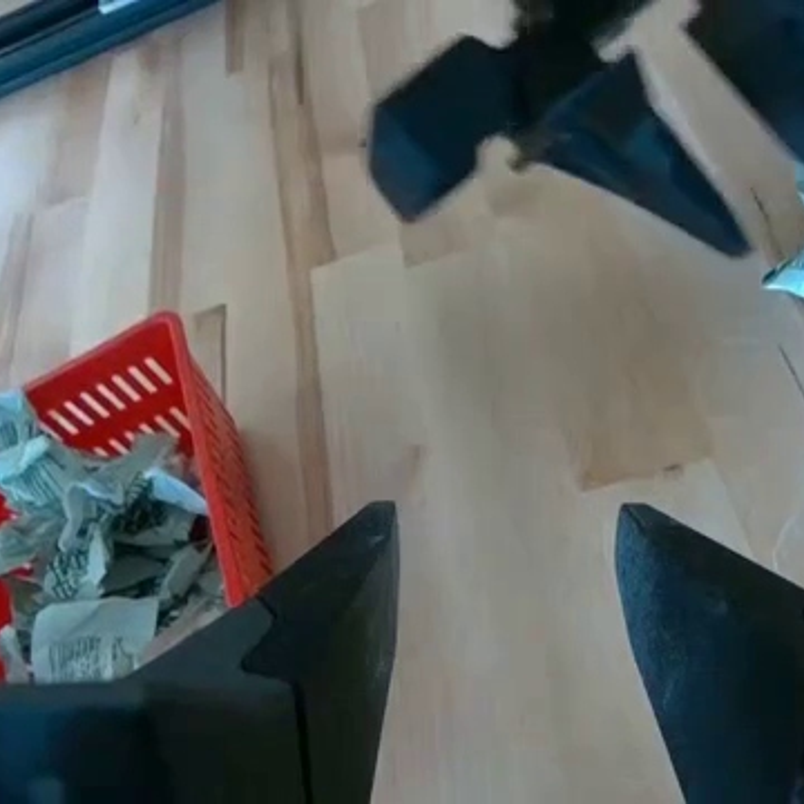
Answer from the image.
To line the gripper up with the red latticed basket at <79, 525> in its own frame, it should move 5.1 in left and 2.4 in down.
